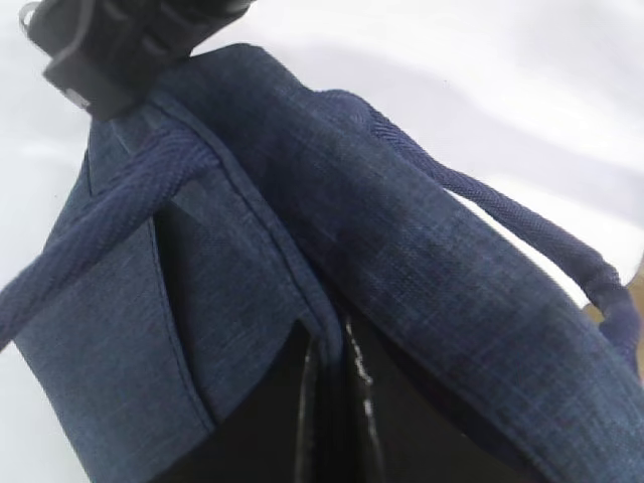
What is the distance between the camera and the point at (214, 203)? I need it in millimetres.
128 millimetres
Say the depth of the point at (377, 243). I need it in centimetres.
11.9 centimetres
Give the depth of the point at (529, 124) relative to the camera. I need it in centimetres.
41.6 centimetres
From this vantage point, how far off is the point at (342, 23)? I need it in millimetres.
438 millimetres
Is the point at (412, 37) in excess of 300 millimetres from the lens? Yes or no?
yes
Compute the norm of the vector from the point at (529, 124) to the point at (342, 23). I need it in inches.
7.2 inches
